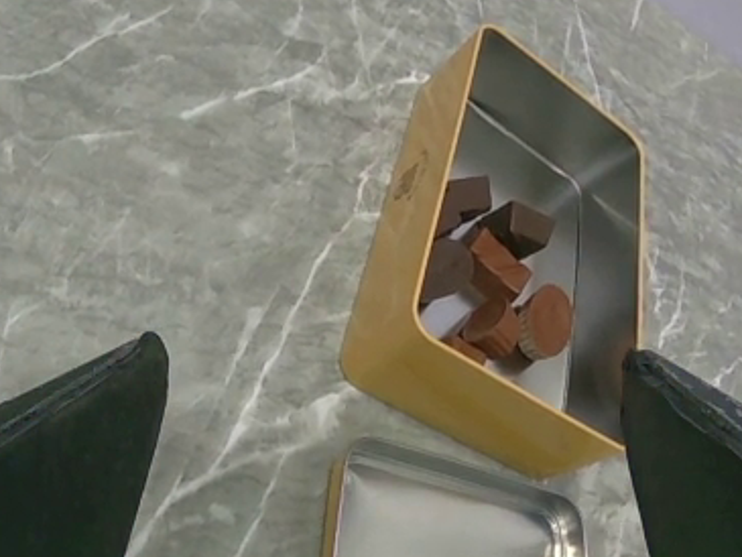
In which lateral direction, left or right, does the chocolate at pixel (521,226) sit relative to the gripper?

Right for the chocolate at pixel (521,226).

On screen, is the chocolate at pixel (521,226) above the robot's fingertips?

Yes.

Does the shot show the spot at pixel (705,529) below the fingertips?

Yes.

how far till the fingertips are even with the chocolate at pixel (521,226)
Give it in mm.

The chocolate at pixel (521,226): 172 mm.

